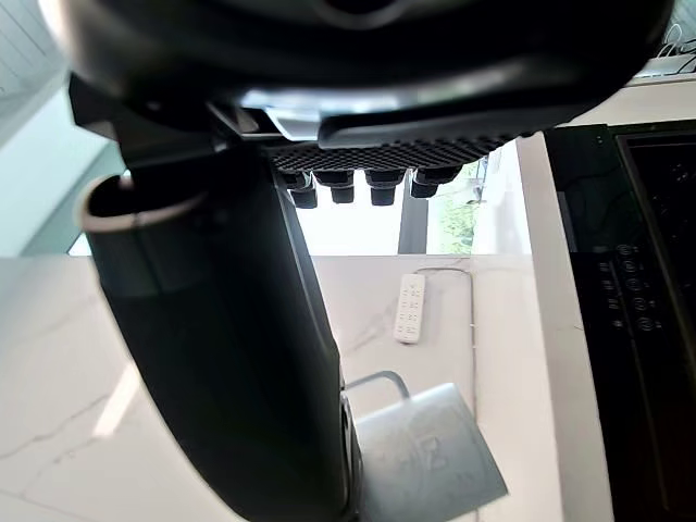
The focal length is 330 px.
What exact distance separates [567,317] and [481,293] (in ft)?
1.728

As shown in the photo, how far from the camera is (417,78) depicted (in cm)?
4.8

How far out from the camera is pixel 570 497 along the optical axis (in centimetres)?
27.2

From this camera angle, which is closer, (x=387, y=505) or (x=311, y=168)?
(x=311, y=168)

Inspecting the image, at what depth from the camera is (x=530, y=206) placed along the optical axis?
0.431m

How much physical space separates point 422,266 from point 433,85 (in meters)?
1.071

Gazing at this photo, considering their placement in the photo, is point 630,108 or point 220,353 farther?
point 630,108

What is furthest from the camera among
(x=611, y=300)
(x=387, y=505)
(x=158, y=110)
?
(x=611, y=300)

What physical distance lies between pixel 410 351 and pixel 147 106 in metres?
0.952

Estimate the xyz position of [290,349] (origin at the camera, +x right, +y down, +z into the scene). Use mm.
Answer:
(-12, 15, 60)

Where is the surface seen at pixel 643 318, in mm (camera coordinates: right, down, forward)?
(317, 56, 361)

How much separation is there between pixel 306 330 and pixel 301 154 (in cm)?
4.4

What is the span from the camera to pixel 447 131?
0.062 m

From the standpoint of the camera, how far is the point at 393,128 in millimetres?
61

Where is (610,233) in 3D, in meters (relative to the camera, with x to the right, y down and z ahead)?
(0.331, -0.043, 0.426)

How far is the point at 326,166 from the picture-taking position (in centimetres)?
9.2

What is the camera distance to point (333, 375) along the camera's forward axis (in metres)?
0.076

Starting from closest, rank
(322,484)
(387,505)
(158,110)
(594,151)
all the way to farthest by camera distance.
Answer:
1. (158,110)
2. (322,484)
3. (387,505)
4. (594,151)

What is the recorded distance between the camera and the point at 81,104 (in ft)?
0.160

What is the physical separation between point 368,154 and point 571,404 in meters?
0.337

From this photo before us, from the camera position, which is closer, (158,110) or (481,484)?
(158,110)

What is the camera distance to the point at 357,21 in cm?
4.2
